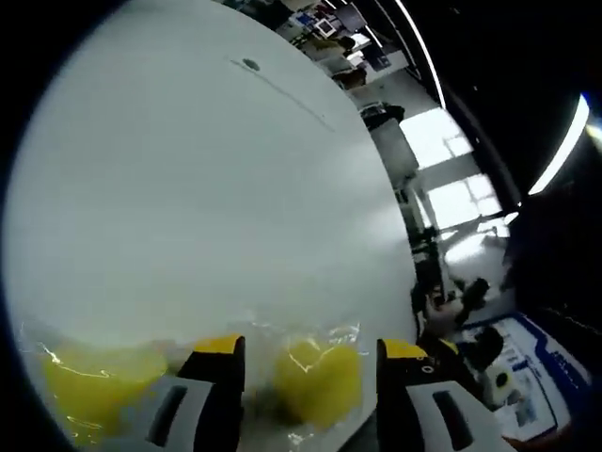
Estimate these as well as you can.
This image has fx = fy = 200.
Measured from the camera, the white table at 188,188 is 0.124 m away.
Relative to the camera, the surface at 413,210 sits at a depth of 1.806 m.
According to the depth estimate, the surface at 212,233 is 0.133 m from the camera.
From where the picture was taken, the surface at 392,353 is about 0.086 m away.
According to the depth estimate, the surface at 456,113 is 2.896 m from the camera.
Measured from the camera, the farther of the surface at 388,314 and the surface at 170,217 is the surface at 388,314.
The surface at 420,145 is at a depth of 3.747 m.
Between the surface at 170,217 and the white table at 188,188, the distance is 0.028 m.
